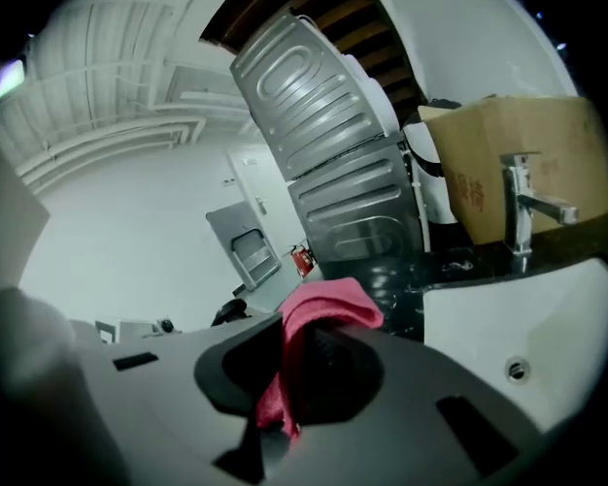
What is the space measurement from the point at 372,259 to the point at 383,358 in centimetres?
33.7

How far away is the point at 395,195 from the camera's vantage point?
46.3cm

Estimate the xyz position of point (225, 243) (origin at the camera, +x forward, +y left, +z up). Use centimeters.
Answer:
(158.3, 91.2, -1.1)

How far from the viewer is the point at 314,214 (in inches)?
26.58

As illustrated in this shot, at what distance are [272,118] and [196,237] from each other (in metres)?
1.59

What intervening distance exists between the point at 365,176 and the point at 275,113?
1.578 feet

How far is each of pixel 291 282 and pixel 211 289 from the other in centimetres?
99.2

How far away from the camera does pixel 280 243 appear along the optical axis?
8.116ft

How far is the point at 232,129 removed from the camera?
6.355 feet

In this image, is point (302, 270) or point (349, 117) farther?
point (302, 270)

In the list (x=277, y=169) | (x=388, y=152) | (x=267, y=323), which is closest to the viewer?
(x=267, y=323)

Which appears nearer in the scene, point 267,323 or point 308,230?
point 267,323

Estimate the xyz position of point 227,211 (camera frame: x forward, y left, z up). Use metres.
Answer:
(1.667, 0.943, 0.389)

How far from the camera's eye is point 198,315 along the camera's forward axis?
1364mm

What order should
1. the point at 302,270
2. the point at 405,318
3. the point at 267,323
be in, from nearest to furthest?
the point at 267,323, the point at 405,318, the point at 302,270

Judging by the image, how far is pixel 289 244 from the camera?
2638 millimetres

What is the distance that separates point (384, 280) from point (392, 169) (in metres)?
0.39

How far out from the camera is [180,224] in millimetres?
1383

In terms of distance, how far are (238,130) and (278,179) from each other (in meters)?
1.15

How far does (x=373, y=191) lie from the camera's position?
497 mm

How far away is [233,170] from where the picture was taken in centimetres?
199.6

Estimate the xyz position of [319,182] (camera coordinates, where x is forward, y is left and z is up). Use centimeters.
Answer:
(58.9, -6.4, 25.3)

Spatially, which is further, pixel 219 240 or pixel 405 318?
pixel 219 240
